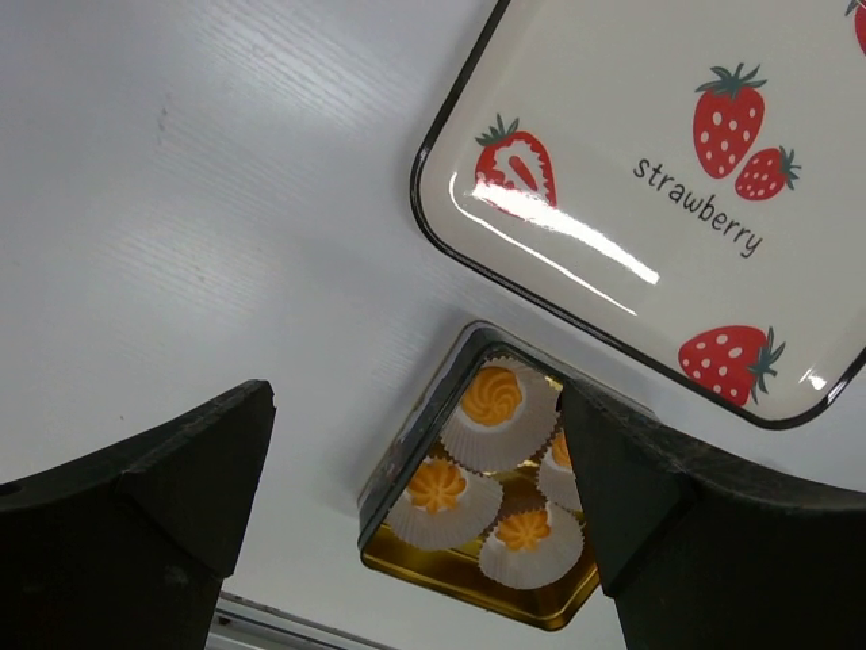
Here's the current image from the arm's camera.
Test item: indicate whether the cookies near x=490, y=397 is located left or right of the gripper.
Easy: right.
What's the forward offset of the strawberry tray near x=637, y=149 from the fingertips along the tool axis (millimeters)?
Around 208 millimeters to go.
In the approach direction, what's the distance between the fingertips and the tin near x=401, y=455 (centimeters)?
7.3 centimeters forward.
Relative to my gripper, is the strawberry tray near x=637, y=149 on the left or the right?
That's right.
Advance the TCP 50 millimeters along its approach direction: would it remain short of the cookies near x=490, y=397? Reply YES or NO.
YES.
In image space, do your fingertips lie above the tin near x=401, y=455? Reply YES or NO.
YES.
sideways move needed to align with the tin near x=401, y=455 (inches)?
From here, 0.7 inches to the left.
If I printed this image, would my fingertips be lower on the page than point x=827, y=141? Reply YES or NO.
YES.
